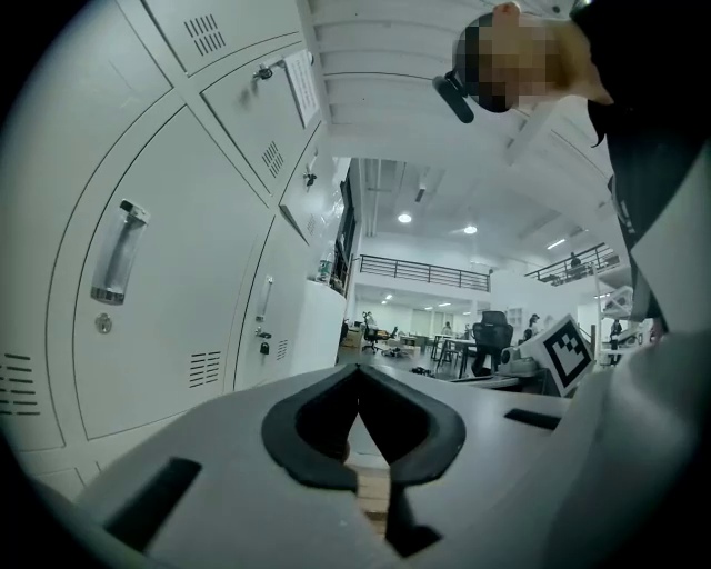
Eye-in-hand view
Is it the case that the spot at pixel (268, 226) lies farther from the camera than the spot at pixel (477, 156)?
nope

How far away from the viewer does the spot at pixel (473, 295) sit? Tell me briefly.
The camera is 479.0 centimeters from the spot at pixel (473, 295).

For this image, determine the depth of the spot at pixel (283, 243). Tell me briefly.
It's 44.1 centimeters away.

In this photo, does the spot at pixel (260, 222) lie less than 20 centimeters from the point the shot was taken from?
nope

Which one is farther, camera-wise: the spot at pixel (269, 192) or the spot at pixel (413, 403)? Tell me briefly.
the spot at pixel (269, 192)

What's the 3D distance the spot at pixel (473, 295) to the spot at pixel (413, 403)? Tell me briefly.
roughly 609.2 centimeters

For the log: distance between the spot at pixel (283, 243) and the spot at pixel (477, 156)? Tell me briefly.
That's roughly 180.9 centimeters.

Compute the norm of the vector from the spot at pixel (269, 192) to the spot at pixel (268, 226). Tell me briefly.
I'd say 7.8 centimeters.

